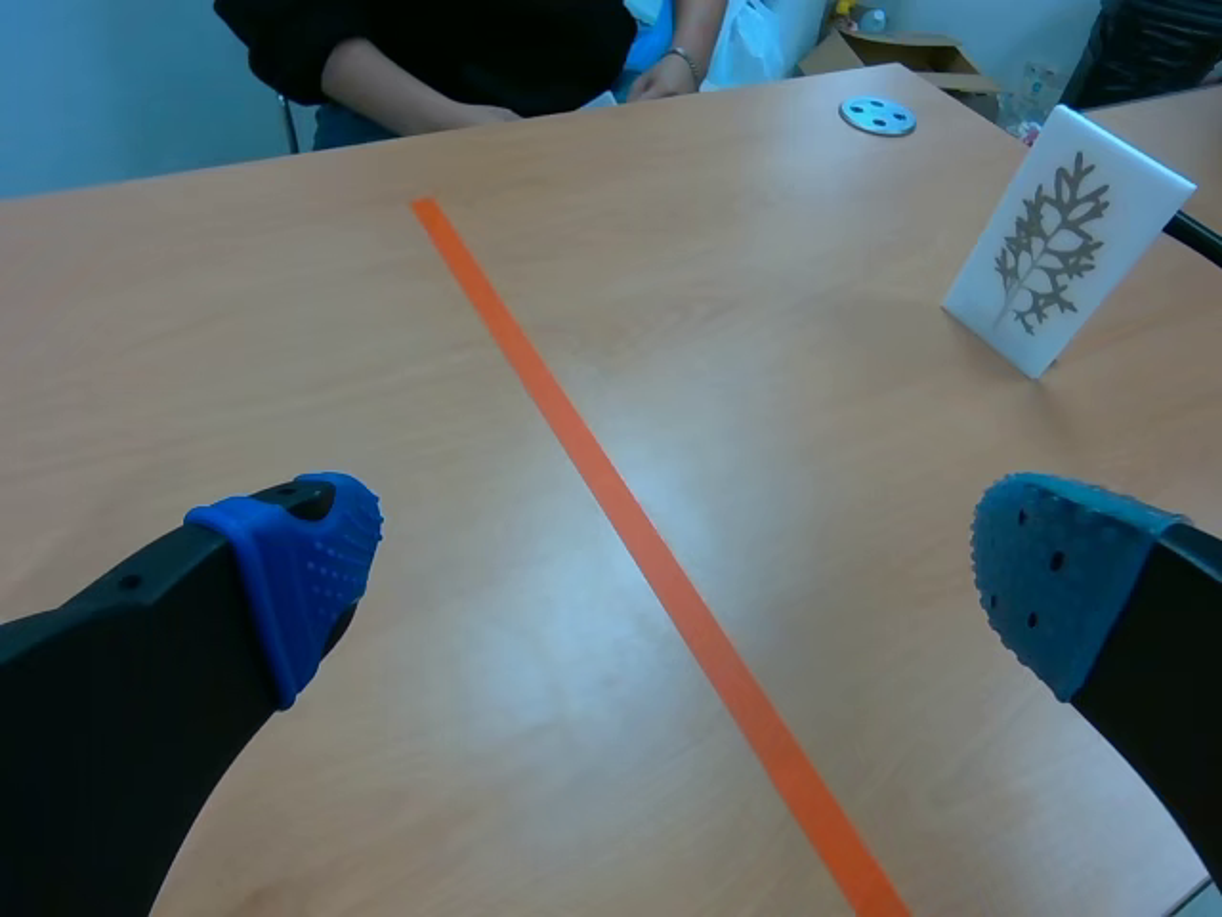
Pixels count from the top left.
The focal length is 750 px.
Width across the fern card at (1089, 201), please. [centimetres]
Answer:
8.8 cm
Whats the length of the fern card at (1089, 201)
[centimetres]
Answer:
14.7 cm
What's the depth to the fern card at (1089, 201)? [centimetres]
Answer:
44.4 cm
